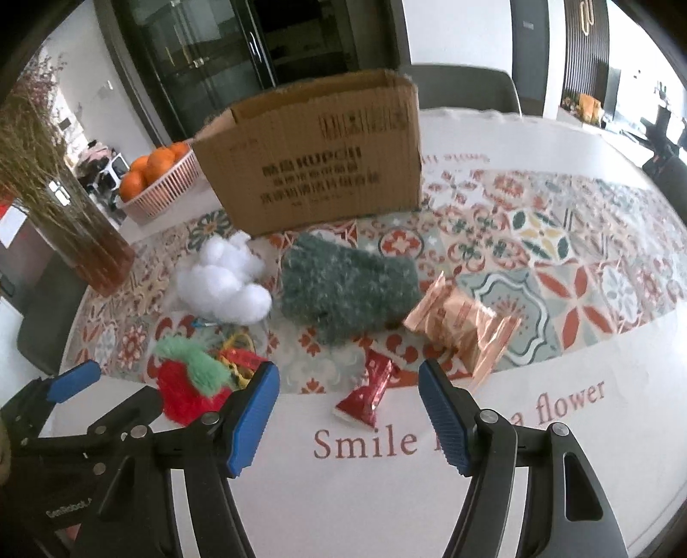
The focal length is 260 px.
(1) Are the camera and point [157, 366] less than 10 cm apart? (yes/no)
Solution: No
(2) Along the viewing direction, how far away is point [312, 348] in cm? Just the number.
Solution: 23.5
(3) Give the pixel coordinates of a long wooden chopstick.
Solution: No long wooden chopstick visible
